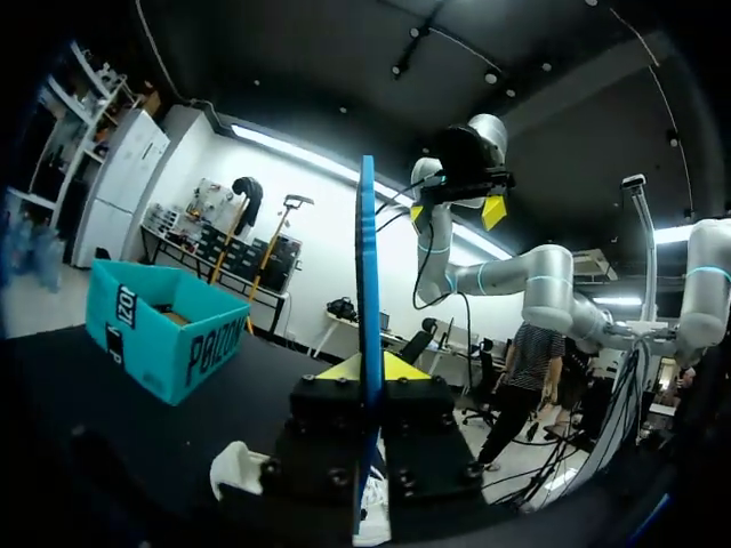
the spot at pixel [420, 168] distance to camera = 0.49 m.
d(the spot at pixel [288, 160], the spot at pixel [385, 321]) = 2.75 m.
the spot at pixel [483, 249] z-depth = 3.66 m.
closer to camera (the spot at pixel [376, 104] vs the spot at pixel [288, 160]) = The spot at pixel [376, 104].
